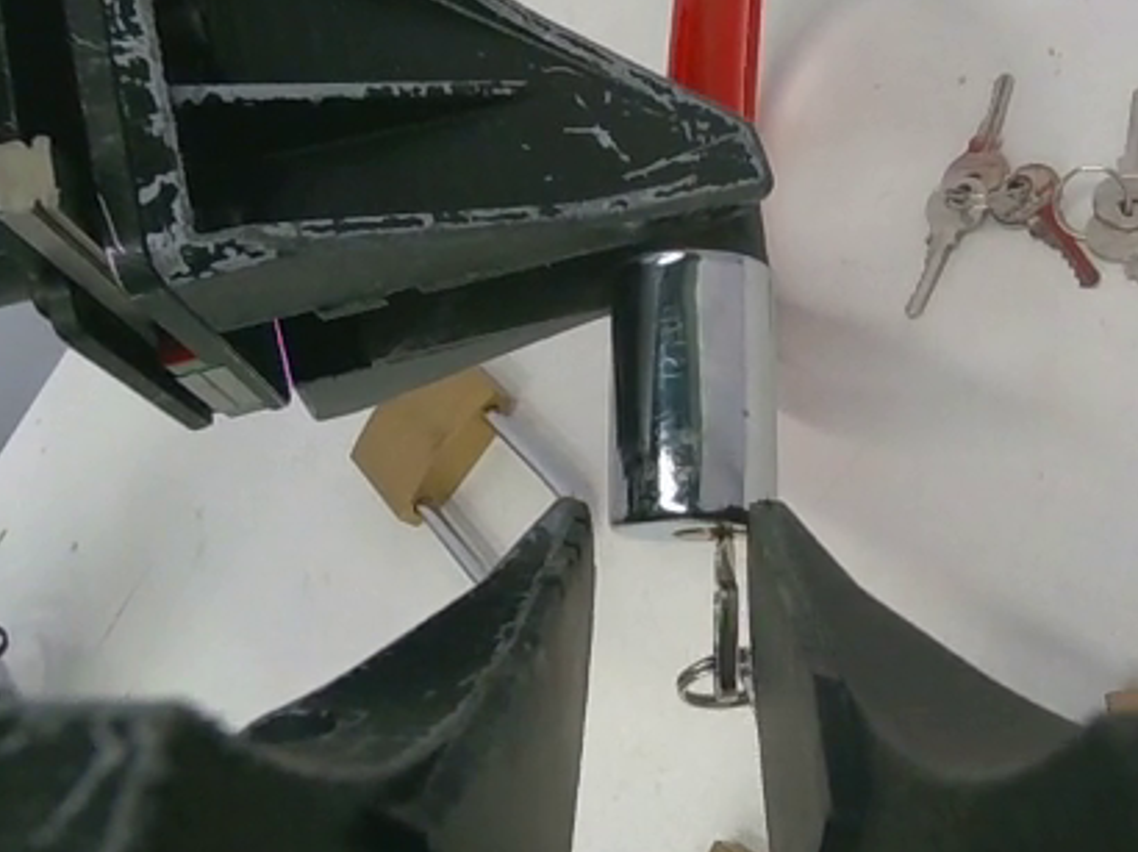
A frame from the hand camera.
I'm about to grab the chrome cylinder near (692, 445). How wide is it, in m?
~0.023 metres
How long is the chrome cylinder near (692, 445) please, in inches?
~1.6 inches
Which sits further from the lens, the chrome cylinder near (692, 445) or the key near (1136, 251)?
the key
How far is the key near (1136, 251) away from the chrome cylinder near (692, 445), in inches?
~6.8 inches
